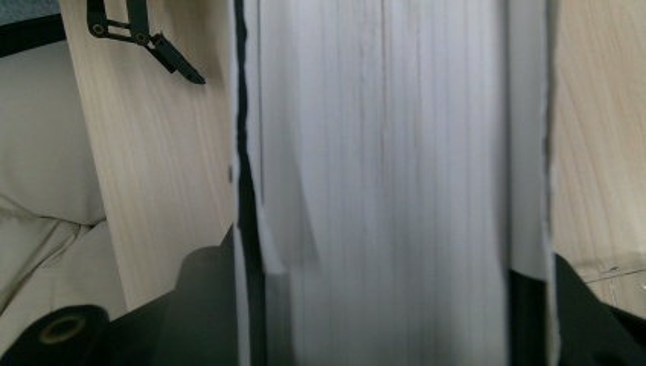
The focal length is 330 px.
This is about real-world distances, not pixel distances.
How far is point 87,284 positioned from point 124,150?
162 millimetres

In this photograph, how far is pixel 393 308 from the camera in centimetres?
6.7

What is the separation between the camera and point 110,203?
9.74 inches

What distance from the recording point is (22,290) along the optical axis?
307 mm

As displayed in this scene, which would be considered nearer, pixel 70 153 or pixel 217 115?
pixel 217 115

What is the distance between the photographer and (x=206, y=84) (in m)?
0.251

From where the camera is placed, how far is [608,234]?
0.253 metres

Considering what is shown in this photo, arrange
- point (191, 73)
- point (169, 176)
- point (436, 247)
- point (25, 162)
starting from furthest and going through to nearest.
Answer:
point (25, 162) > point (169, 176) > point (191, 73) > point (436, 247)

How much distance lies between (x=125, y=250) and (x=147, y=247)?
0.016m

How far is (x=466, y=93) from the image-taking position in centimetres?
6.6

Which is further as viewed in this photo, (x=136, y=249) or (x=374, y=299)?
(x=136, y=249)

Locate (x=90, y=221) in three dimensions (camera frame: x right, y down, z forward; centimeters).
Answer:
(-25.7, 4.4, 36.4)

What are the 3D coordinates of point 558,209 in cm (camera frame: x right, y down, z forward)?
(18.1, 2.1, 25.3)

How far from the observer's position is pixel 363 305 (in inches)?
2.65

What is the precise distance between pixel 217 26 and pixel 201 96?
5.5 centimetres

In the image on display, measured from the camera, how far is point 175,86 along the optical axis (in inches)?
9.85

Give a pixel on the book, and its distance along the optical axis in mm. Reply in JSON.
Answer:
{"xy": [389, 153], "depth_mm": 67}

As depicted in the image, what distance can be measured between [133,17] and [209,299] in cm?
20.4
